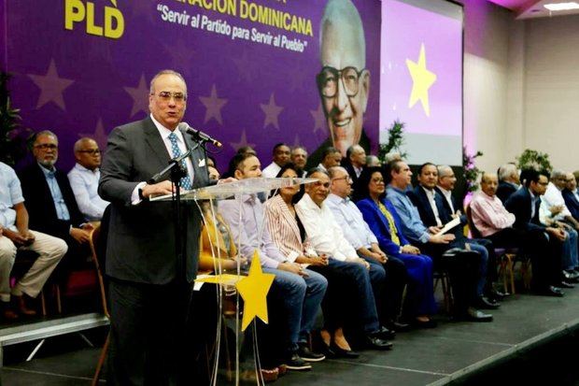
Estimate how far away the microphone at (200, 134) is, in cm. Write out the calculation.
Edges: (179, 124), (221, 147)
Physical size parallel to the image plane ≈ 17.3 cm
Size in the image = √((221 - 179)² + (147 - 124)²) = 48 px
Focal length ≈ 850 px
Depth = focal length × physical size / size in the image = 850 × 17.3 / 48 = 306.4 cm
